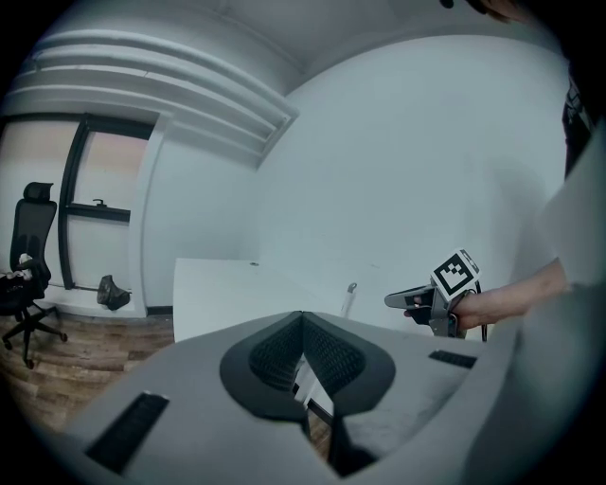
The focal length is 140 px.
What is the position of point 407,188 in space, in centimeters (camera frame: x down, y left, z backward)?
(-20.3, -40.0, -45.8)

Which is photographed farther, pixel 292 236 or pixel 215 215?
pixel 215 215

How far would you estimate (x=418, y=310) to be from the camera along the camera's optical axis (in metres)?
0.251

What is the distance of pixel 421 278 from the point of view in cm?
40.2

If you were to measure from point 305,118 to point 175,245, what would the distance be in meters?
1.547

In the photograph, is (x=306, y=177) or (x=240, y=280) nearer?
(x=240, y=280)

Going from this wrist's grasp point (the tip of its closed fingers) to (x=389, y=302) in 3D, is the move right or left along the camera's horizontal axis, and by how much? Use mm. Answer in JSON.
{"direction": "right", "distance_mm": 184}

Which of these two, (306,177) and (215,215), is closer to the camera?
(306,177)

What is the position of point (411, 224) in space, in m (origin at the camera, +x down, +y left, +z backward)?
(-0.065, -0.394, -0.445)

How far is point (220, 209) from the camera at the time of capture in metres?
1.253

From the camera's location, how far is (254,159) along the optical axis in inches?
53.28

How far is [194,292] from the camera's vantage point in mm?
479

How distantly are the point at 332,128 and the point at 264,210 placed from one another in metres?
0.799

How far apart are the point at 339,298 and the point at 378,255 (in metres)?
0.264

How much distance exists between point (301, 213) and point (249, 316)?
61.9cm

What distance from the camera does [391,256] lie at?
0.487 m

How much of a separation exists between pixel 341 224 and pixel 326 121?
73.2cm

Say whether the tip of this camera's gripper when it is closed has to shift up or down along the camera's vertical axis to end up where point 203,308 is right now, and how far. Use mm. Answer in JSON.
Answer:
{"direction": "down", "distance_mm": 176}

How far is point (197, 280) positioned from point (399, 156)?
1044 millimetres

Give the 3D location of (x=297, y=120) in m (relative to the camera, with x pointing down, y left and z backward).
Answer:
(-1.044, 0.043, -1.014)

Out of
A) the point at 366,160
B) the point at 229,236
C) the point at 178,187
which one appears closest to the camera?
the point at 366,160

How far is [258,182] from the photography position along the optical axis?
132.6 centimetres

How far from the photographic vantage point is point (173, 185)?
0.918m

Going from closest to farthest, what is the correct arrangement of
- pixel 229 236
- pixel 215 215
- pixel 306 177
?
pixel 306 177
pixel 215 215
pixel 229 236

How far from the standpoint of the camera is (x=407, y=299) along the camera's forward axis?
24.0 centimetres

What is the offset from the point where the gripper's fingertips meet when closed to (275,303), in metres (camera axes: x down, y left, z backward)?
(0.209, 0.126, -0.465)

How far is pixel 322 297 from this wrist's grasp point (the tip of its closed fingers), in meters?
0.626
